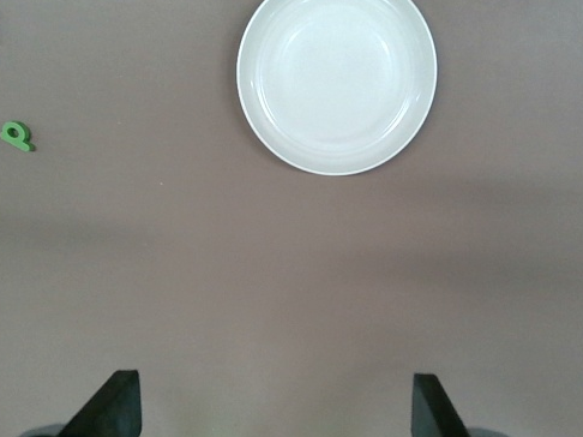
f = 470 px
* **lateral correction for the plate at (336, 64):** right
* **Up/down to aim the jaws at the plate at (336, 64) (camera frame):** up
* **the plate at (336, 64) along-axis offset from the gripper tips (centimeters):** 33.1
